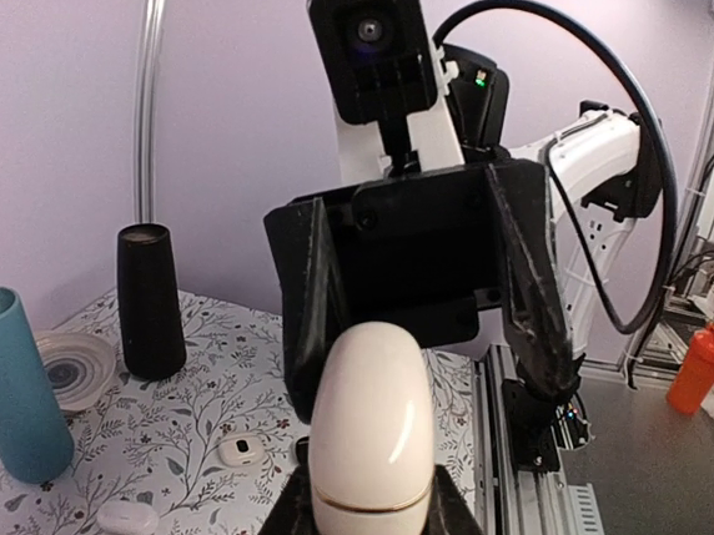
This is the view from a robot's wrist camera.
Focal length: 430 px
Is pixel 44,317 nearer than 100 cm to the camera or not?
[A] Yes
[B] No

A

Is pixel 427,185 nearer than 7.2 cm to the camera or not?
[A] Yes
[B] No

B

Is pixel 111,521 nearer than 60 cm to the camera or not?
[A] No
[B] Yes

B

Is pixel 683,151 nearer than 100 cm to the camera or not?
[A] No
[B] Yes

B

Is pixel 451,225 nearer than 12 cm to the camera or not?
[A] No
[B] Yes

A

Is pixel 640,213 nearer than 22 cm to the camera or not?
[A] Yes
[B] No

B

